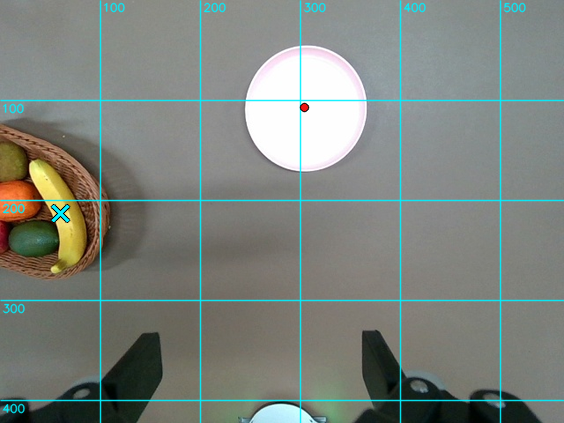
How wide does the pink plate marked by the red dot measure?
Approx. 0.197 m

